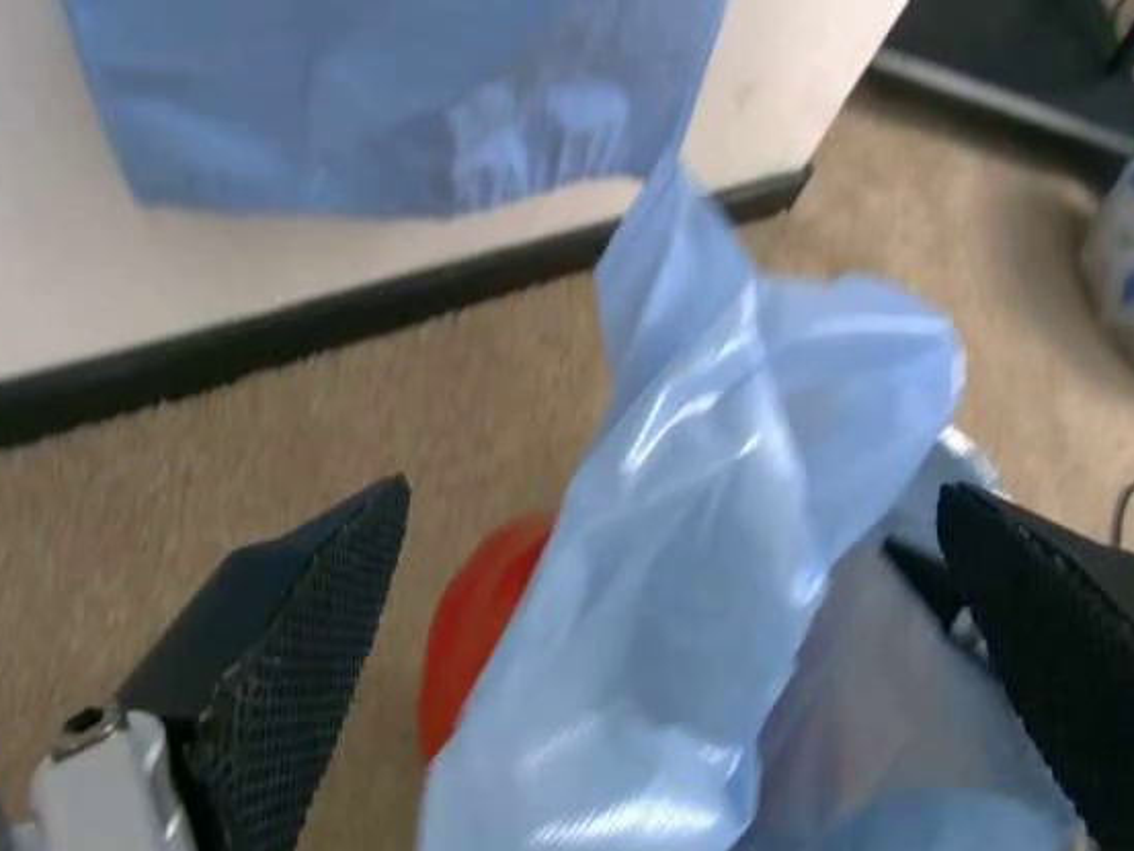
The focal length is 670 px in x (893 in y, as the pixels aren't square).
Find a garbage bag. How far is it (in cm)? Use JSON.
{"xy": [382, 107], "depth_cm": 34.9}
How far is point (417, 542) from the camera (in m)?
0.529
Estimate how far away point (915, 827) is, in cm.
24.2
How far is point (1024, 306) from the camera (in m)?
0.941
